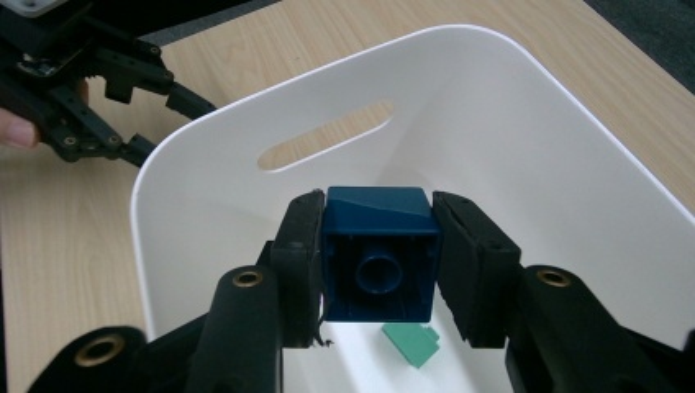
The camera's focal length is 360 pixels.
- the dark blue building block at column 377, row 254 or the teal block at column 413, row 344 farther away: teal block
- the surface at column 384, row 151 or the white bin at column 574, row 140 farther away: surface at column 384, row 151
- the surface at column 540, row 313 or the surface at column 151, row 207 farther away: surface at column 151, row 207
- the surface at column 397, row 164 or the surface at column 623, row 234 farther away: surface at column 397, row 164
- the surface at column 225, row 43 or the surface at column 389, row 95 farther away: surface at column 225, row 43
